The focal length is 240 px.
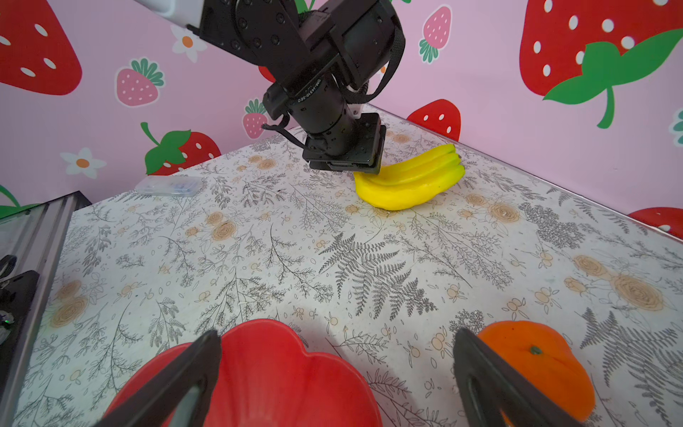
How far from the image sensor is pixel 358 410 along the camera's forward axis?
0.580 feet

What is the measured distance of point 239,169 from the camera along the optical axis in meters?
0.517

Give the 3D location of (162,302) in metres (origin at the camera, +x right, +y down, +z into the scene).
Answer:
(-0.225, 0.115, 0.307)

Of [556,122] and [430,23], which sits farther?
[430,23]

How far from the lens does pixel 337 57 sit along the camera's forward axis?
18.9 cm

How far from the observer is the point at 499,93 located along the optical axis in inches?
17.24

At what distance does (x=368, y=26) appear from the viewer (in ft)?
0.603

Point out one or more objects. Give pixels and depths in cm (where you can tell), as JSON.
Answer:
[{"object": "small clear plastic packet", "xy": [170, 186]}, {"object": "orange", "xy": [535, 358], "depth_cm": 17.2}, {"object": "black cylindrical motor housing", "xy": [318, 101], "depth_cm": 22.3}, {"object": "fruit bowl", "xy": [266, 362], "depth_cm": 21.5}]

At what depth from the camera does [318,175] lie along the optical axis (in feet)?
1.548

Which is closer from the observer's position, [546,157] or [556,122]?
[556,122]

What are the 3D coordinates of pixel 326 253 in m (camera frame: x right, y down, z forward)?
(-0.015, 0.062, 0.338)

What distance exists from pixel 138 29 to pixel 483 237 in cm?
67.9

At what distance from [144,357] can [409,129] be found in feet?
1.944

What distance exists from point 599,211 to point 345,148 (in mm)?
384

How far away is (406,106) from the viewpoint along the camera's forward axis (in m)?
0.624

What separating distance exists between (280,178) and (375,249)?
248 millimetres

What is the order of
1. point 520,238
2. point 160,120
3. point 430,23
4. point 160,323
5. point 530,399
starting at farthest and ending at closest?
point 160,120 > point 430,23 > point 520,238 > point 160,323 > point 530,399

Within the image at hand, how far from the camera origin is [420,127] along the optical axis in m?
0.612
